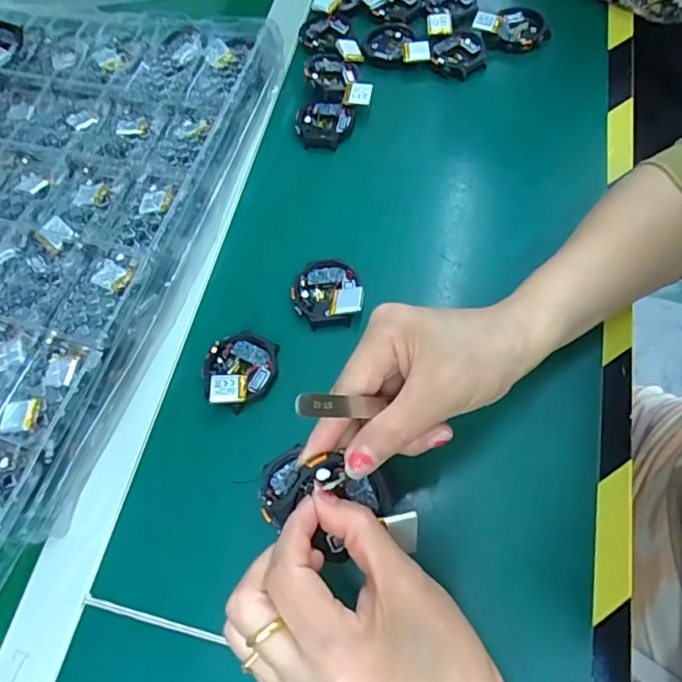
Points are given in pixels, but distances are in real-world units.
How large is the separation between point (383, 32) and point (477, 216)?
0.219 meters

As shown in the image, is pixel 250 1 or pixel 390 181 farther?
pixel 250 1

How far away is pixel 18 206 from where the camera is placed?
1.310 ft

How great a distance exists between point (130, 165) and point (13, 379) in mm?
182

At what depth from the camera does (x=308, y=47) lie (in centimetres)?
46.8

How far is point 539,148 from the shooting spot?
1.348 ft

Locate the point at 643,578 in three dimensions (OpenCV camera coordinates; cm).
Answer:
(22.9, 17.9, 37.9)

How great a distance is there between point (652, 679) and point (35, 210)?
1.882 feet

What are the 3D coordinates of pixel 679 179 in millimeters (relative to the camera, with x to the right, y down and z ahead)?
(204, -97, 302)

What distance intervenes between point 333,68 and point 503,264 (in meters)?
0.244

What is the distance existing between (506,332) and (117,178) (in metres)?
0.322

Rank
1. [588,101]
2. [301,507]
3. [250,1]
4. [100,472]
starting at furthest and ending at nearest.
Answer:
1. [250,1]
2. [588,101]
3. [100,472]
4. [301,507]

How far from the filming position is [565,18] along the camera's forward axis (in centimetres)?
45.6

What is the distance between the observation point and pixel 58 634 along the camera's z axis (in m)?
0.292

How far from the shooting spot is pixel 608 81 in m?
0.427

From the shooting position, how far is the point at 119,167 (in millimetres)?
396

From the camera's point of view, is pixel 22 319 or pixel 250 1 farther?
pixel 250 1

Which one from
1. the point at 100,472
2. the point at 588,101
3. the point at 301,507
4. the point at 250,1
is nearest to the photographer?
the point at 301,507

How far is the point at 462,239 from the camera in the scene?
378 mm

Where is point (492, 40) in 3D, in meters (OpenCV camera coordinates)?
(0.136, -0.268, 0.448)

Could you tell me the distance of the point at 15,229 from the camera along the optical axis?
388 mm

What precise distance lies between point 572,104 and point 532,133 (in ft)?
0.149
